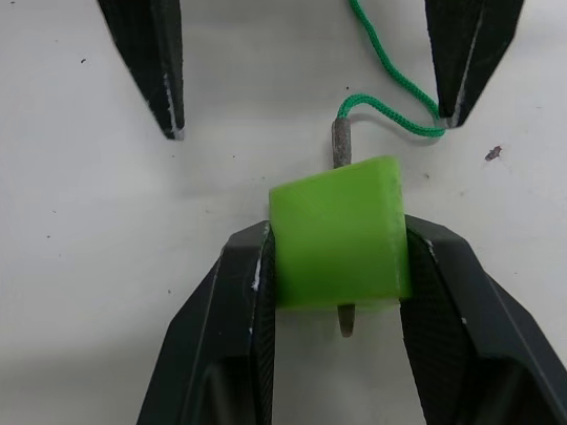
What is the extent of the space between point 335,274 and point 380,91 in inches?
2.59

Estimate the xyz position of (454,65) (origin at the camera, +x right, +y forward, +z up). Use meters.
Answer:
(0.035, 0.083, 0.030)

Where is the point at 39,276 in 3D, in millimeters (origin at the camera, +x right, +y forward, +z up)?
(-58, 99, -15)

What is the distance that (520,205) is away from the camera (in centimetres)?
11.5

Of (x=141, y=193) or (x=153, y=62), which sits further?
(x=141, y=193)

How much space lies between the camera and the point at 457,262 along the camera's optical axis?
0.231 ft

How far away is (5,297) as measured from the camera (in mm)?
97

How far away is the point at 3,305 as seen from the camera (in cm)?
9.7

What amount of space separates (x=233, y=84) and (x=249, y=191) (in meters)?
0.033

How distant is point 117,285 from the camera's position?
0.099 m

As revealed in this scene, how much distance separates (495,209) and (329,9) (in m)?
0.080

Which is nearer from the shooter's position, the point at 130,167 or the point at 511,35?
the point at 511,35

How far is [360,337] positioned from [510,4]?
75 millimetres

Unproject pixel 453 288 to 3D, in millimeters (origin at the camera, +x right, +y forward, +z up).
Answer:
(27, 66, -12)

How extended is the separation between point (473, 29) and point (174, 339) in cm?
7.6

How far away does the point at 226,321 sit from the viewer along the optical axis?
6.5 cm

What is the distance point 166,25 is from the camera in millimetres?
74

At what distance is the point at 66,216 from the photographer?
10.3 cm

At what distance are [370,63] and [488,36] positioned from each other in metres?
0.052

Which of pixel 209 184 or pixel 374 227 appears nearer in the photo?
pixel 374 227

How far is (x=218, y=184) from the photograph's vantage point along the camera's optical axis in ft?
0.354
